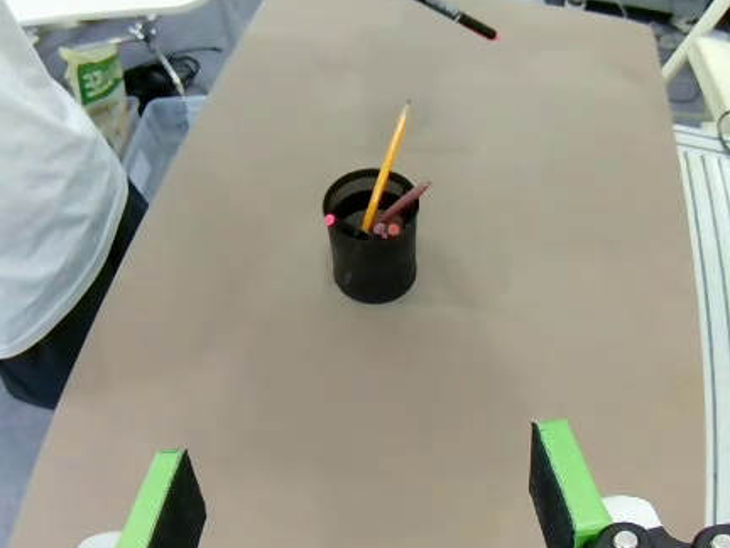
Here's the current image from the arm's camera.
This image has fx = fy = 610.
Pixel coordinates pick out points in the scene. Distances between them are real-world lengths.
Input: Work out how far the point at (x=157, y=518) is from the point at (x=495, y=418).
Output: 436 mm
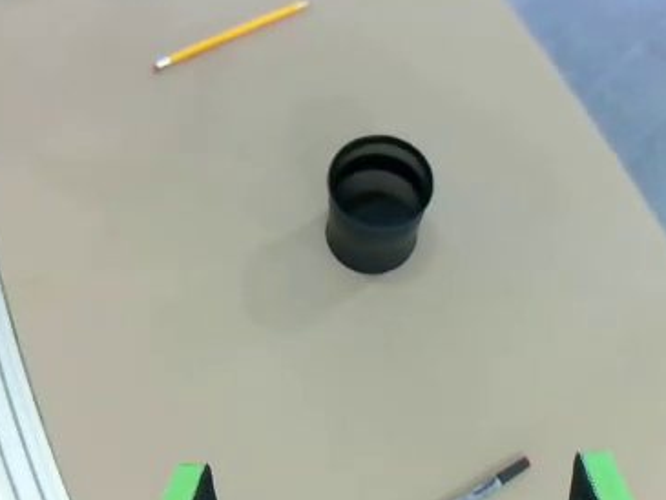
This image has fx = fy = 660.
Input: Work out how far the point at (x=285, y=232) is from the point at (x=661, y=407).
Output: 377 mm
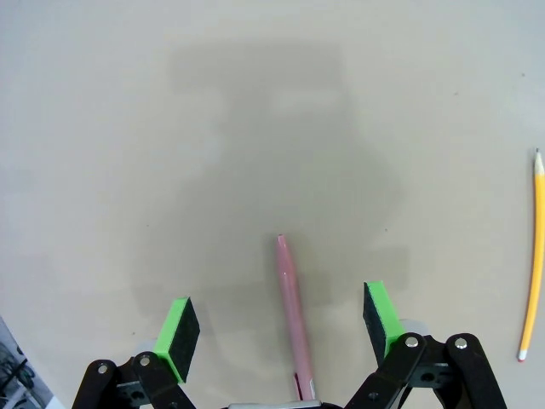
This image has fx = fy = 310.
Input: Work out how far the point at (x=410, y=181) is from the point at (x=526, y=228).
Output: 101 mm
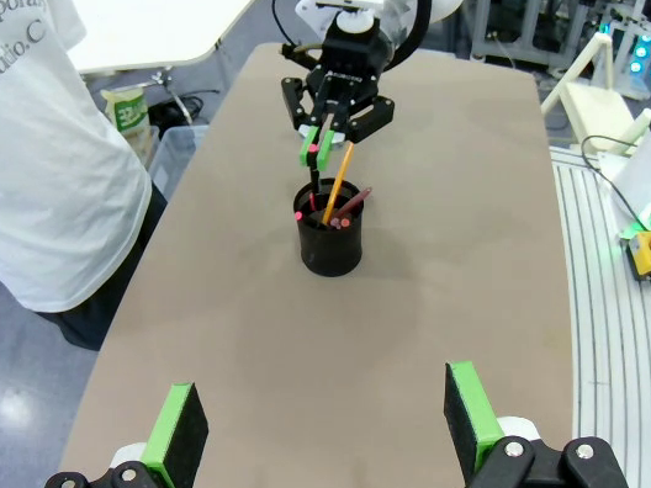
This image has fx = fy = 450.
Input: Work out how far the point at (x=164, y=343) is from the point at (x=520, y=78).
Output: 828 mm
